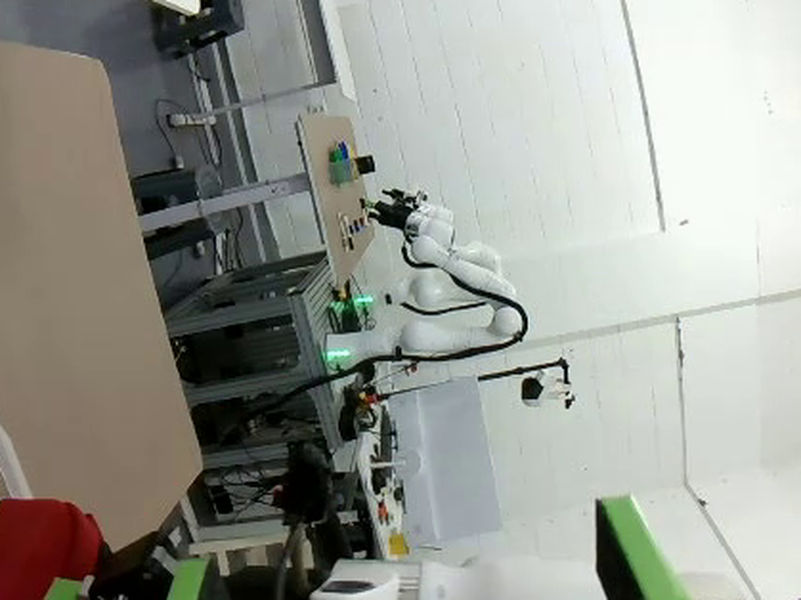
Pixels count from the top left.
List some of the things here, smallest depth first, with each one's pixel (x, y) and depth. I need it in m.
1. white table: [366, 446]; 2.446 m
2. black chair: [153, 192]; 2.661 m

